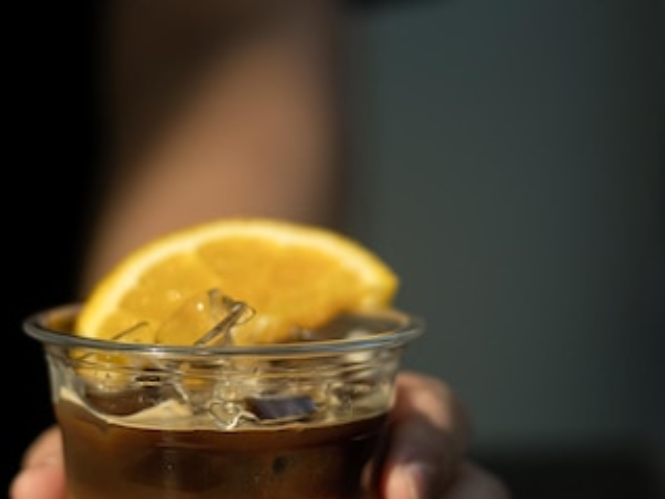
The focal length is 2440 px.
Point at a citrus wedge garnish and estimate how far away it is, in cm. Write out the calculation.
Position in the image: (238, 286)
Edges: (82, 307), (389, 269)
Apparent size = sqrt((389 - 82)**2 + (307 - 269)**2) = 309 px
Physical size ~ 7.5 cm
Distance from the camera = focal length * physical size / apparent size = 2440 * 7.5 / 309 = 59.2 cm
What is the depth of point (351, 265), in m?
0.602
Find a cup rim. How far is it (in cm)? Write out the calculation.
Position in the image: (374, 340)
Edges: (26, 332), (416, 336)
Apparent size = sqrt((416 - 26)**2 + (336 - 332)**2) = 390 px
Physical size ~ 9.2 cm
Distance from the camera = focal length * physical size / apparent size = 2440 * 9.2 / 390 = 57.6 cm
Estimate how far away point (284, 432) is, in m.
0.554
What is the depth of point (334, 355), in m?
0.553
